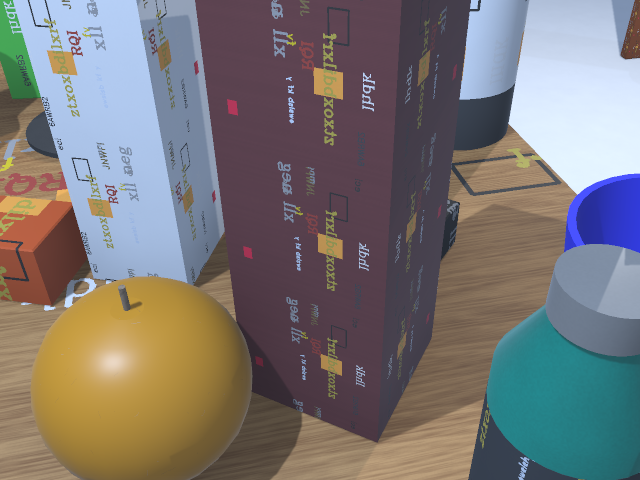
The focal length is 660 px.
Q1. Give me the range from the camera to point 435,28. (Unit: centimetres) Number only.
A1. 20.1

Q2. distance camera point 207,196
(Unit: centimetres) Number only.
A2. 36.7

Q3. Which sits in front relative to the camera, point 449,64 or point 138,266?
A3. point 449,64

Q4. is point 396,71 more distant from the lens than point 522,13
A4. Nope

Q5. What distance separates point 591,5 from the camera? (Unit: centimetres) Number only.
A5. 272.0

Q6. Estimate the real-world distance between point 449,64 and point 522,13. (Unit: centimetres) Number only.
A6. 24.5

